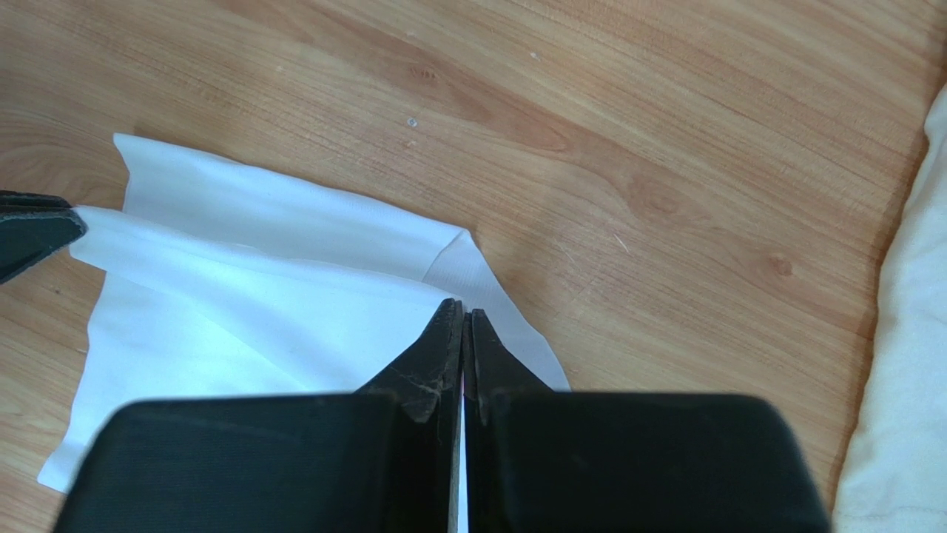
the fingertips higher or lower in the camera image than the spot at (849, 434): higher
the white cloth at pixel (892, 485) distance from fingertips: 16.4 centimeters
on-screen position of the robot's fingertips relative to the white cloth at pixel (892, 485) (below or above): above
